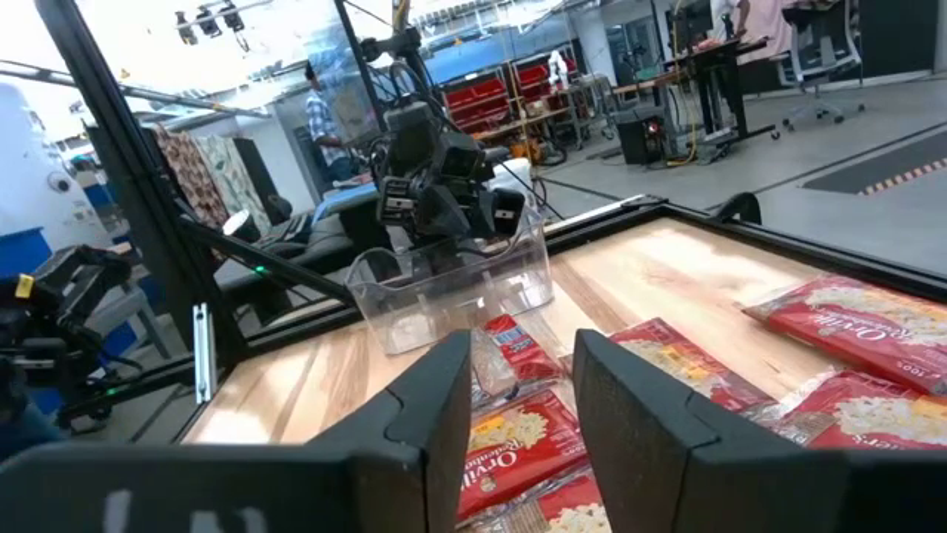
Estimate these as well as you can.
To center on the tub at (453,287), the arm must translate left.
In the pointing direction, the distance still to close between the jaws and the tub at (453,287) is 15.5 inches.
